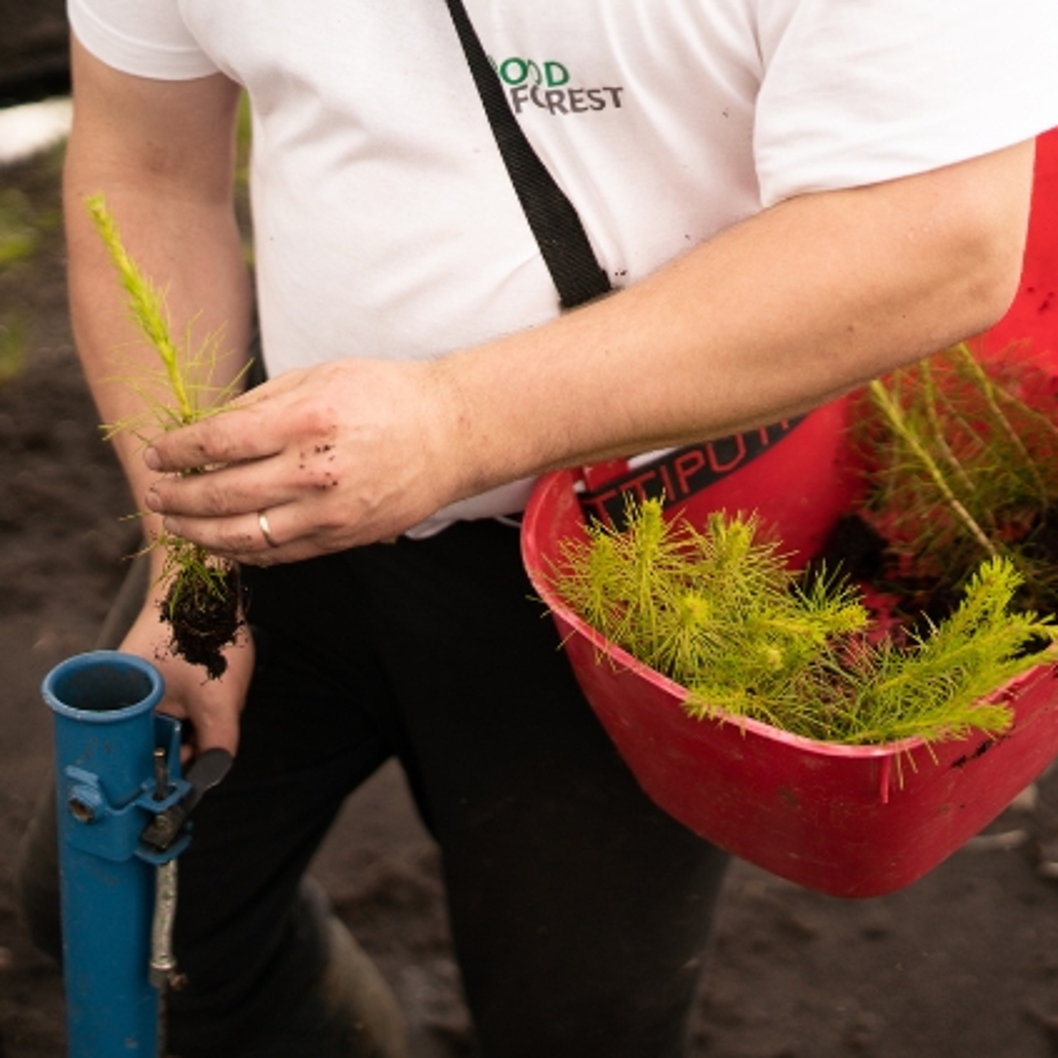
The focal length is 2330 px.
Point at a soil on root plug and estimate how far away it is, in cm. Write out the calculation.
Location: (203, 619)
Edges: (198, 666), (231, 566)
Apparent size = √((231 - 198)² + (666 - 566)²) = 105 px
Real size ≈ 5.5 cm
Distance = focal length · real size / apparent size = 2330 · 5.5 / 105 = 122.0 cm
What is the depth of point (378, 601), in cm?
133.1
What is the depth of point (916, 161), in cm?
104.5
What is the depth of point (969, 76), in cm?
103.1
